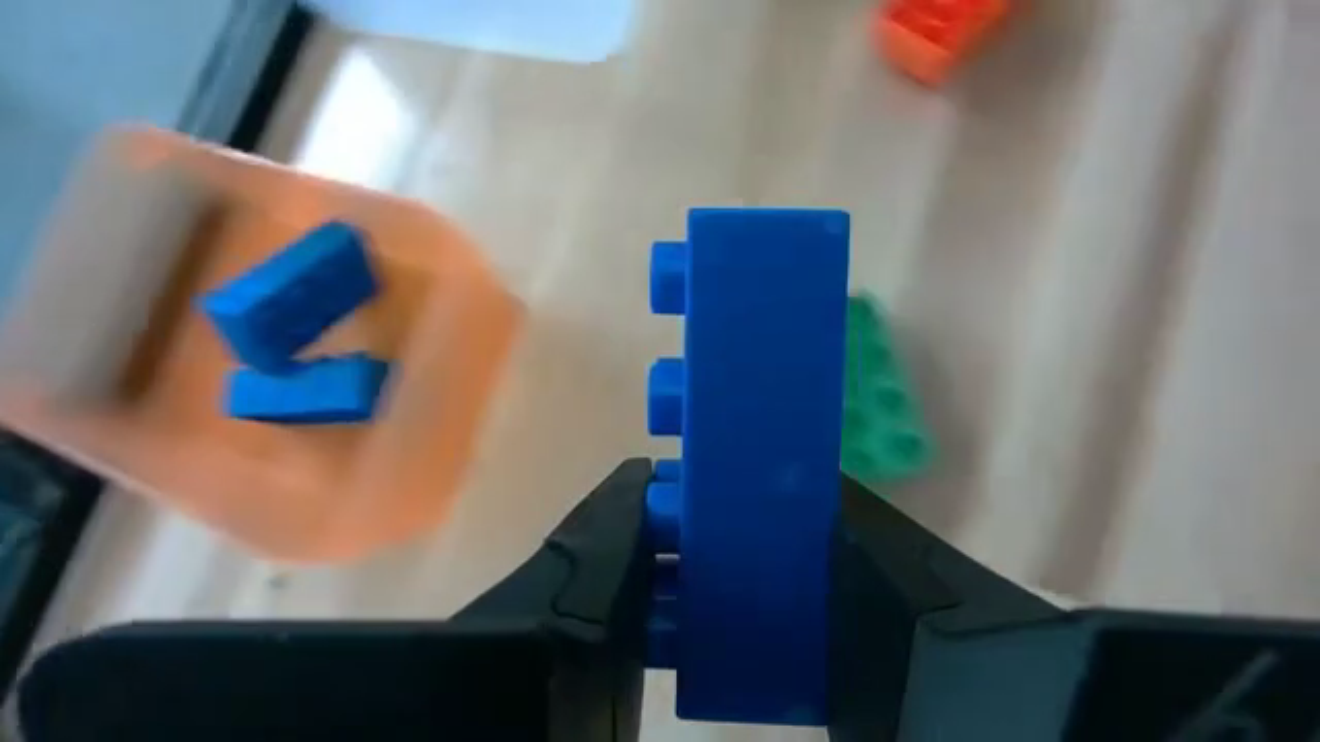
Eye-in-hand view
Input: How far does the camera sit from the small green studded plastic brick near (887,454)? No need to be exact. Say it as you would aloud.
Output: two hundred fourteen millimetres
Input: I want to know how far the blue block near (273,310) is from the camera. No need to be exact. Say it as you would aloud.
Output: two hundred forty-eight millimetres
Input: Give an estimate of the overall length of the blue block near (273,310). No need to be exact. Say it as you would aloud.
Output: sixty-one millimetres
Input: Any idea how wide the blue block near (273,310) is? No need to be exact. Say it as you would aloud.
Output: thirty-four millimetres
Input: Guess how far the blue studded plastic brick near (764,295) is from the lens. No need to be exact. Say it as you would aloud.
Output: eighty-two millimetres
